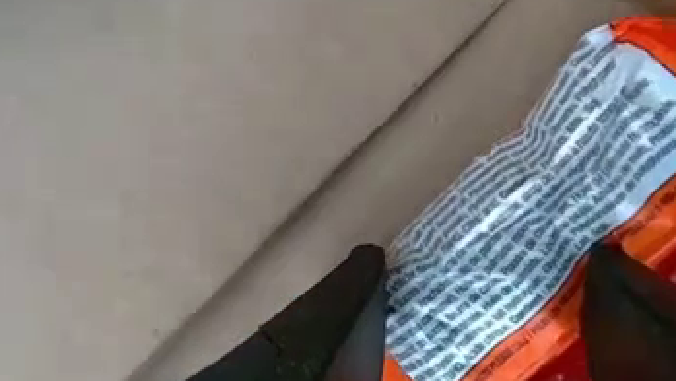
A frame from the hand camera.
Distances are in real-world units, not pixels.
| pixel 228,18 to pixel 480,47 straight line | 4.3 centimeters |
| distance from camera to pixel 649,378 | 7.5 centimeters |
| pixel 317,82 observed depth | 11.0 centimeters |
| depth reading for pixel 204,304 | 12.5 centimeters |
| line length pixel 317,82 to pixel 160,376 | 6.5 centimeters |
| pixel 160,376 depth (from camera) | 12.9 centimeters |
